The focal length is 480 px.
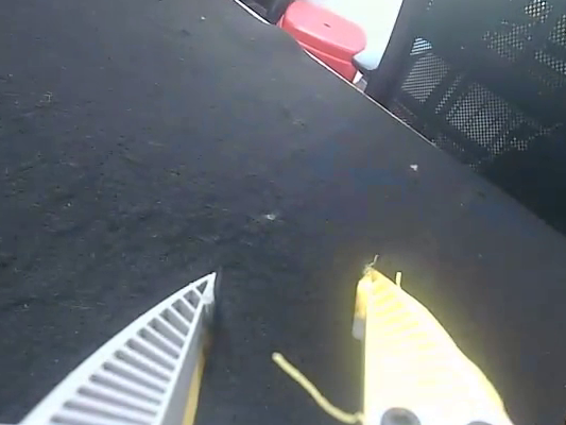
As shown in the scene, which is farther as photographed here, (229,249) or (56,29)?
(56,29)

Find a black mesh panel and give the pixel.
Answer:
(515,85)

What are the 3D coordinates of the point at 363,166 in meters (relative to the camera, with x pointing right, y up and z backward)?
(0.061, 0.035, -0.363)

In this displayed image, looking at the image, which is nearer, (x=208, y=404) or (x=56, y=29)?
(x=208, y=404)

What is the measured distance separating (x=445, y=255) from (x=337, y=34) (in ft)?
2.545

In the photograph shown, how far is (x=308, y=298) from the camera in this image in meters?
0.263

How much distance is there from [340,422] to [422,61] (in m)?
0.445

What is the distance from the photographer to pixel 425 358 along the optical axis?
0.318 feet

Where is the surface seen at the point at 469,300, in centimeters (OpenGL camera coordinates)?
(11.8, -5.5, -31.1)

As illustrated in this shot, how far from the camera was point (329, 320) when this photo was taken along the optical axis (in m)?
0.259

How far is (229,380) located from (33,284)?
9.6cm

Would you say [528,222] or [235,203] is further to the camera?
[528,222]

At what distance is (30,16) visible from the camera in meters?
0.335

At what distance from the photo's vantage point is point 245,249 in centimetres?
26.9

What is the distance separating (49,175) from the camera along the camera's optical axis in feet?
0.825

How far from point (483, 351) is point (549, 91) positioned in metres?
0.337

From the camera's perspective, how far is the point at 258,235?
0.916 feet

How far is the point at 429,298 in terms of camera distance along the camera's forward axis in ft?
0.976
